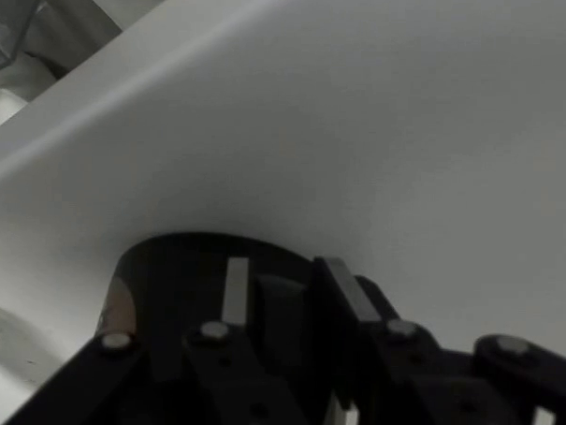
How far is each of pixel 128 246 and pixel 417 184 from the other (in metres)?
0.103

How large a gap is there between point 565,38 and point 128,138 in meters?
0.103

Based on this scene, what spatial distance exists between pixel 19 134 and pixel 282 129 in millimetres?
98

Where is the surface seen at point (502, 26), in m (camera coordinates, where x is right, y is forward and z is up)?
(0.040, 0.130, 0.034)

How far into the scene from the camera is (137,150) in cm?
17.8

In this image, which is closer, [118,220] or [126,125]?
[126,125]

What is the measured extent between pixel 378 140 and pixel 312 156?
0.017m

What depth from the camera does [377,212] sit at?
18.3 cm

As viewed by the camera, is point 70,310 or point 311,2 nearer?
point 311,2

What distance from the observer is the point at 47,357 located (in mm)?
343

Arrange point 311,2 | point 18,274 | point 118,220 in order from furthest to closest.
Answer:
point 18,274 → point 118,220 → point 311,2

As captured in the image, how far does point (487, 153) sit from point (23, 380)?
340 mm

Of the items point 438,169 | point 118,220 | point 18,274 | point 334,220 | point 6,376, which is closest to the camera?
point 438,169

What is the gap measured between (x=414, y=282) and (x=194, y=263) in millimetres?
69

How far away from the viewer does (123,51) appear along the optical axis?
17.7 cm

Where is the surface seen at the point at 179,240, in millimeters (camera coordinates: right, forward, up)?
(-34, 208, -9)

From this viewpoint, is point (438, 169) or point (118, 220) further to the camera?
point (118, 220)

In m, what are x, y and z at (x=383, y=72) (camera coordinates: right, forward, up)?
(0.020, 0.142, 0.030)

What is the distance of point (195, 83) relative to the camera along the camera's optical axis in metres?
0.153

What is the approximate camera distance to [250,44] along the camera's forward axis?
0.141 meters

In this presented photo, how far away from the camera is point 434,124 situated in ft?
0.501

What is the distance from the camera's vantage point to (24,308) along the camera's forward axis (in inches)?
11.52

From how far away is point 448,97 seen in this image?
0.146m
